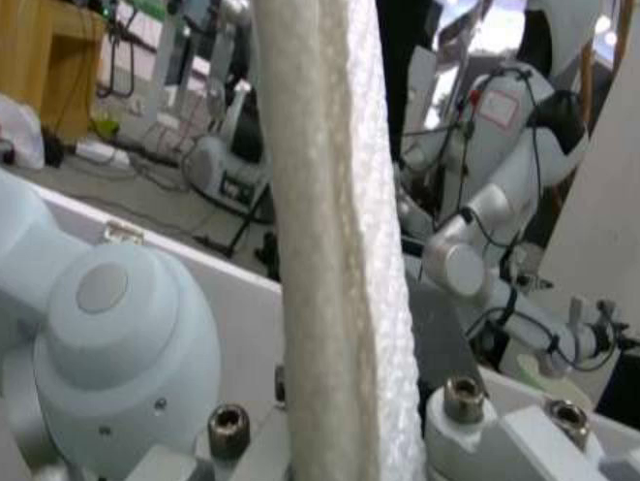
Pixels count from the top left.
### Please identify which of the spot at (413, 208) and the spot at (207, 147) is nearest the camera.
The spot at (413, 208).

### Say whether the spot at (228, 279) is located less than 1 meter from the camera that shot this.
Yes.

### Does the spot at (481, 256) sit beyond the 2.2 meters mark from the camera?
No.

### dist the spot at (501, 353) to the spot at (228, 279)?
0.91 meters.

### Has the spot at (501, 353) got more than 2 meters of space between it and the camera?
No.

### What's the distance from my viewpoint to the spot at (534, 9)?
1.23 meters.

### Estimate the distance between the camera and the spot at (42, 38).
1.82 meters.

